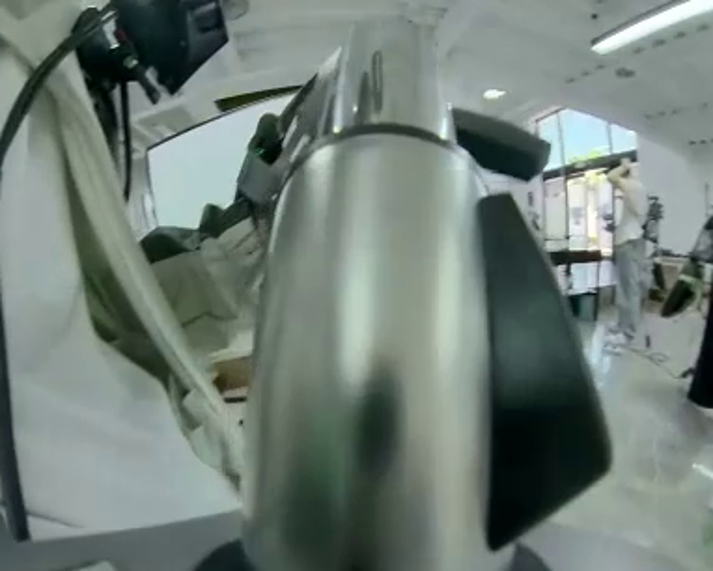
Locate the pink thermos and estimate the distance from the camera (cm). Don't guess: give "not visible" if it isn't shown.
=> not visible
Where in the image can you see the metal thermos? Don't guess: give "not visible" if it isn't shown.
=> x=361, y=376
